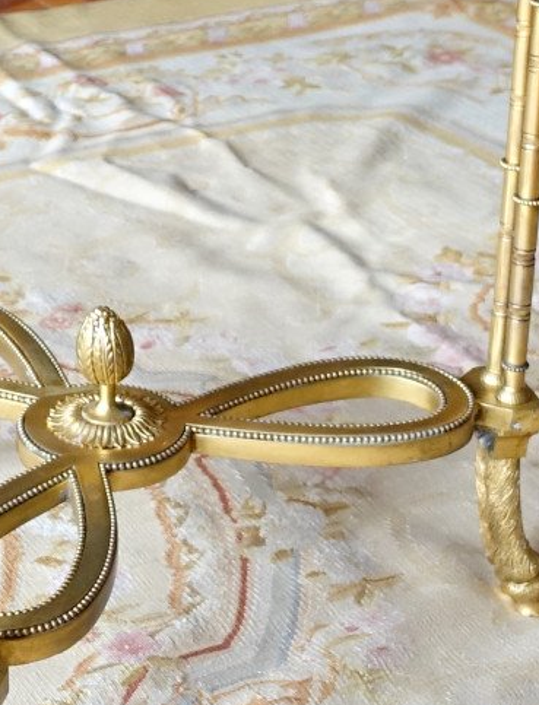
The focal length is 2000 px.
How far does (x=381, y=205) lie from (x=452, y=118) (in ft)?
0.77

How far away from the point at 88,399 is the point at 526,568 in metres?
0.31

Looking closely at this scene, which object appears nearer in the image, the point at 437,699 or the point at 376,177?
the point at 437,699

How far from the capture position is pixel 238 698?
123 centimetres

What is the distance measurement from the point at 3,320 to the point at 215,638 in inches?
9.8

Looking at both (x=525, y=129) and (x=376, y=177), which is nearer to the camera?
(x=525, y=129)

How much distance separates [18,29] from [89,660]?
1184 millimetres

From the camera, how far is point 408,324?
5.53 feet

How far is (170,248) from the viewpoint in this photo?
1786 millimetres

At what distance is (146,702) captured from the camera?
122 centimetres

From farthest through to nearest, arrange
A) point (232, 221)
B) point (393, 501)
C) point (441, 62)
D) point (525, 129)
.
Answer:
point (441, 62), point (232, 221), point (393, 501), point (525, 129)

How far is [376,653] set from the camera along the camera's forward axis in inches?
50.2

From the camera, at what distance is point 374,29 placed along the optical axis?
232 centimetres

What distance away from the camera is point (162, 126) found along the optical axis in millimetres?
2045

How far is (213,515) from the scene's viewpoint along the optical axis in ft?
4.61

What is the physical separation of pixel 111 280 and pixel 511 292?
1.75ft

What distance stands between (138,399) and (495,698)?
280 mm

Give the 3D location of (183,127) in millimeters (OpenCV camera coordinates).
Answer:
(-88, -230, 2041)

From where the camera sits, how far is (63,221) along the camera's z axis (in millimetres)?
1822

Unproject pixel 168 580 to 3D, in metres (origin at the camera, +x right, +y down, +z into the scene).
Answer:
(-0.07, 0.15, 1.33)

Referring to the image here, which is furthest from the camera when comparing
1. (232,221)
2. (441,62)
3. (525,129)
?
(441,62)

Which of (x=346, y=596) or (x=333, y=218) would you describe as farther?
(x=333, y=218)

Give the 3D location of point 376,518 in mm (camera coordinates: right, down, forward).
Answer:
(74, 115, 1422)
